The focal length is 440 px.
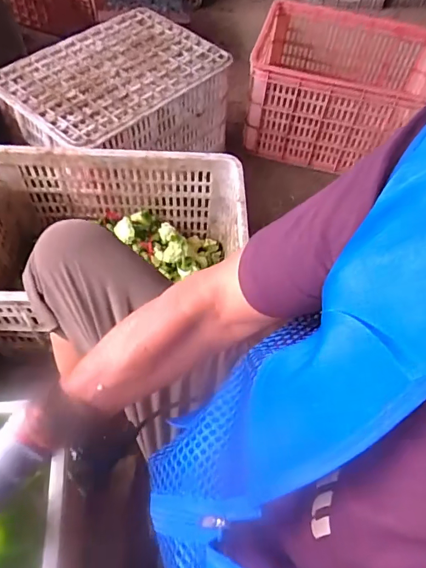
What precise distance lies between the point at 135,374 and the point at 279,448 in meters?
0.183

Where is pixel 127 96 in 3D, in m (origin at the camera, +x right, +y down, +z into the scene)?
(-0.200, -0.438, 1.027)

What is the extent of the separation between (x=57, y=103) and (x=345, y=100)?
703 mm

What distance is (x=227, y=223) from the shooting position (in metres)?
1.026

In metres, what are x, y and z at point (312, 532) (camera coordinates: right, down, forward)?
(0.053, 0.132, 0.230)

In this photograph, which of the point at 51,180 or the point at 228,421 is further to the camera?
the point at 51,180

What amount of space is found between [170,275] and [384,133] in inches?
27.32

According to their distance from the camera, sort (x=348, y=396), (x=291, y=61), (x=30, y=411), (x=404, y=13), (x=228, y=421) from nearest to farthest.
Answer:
(x=348, y=396) < (x=228, y=421) < (x=30, y=411) < (x=291, y=61) < (x=404, y=13)

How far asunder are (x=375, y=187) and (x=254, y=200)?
110.3 centimetres

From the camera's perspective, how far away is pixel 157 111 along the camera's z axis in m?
1.015

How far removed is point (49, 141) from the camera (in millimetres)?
951

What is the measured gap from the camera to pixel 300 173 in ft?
4.378

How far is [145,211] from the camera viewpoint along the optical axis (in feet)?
3.433

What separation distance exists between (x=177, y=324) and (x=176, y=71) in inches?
35.74

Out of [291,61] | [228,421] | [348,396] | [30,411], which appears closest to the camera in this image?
[348,396]

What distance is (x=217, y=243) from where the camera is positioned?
110.4 cm

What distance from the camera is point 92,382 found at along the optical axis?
378mm

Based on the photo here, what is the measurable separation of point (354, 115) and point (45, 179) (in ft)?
2.594

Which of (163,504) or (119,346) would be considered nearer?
(163,504)

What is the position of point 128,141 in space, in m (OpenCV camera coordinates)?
(-0.194, -0.328, 1.008)

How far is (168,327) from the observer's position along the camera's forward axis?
0.382m

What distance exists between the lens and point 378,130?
1161 mm

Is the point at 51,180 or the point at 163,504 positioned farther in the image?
the point at 51,180
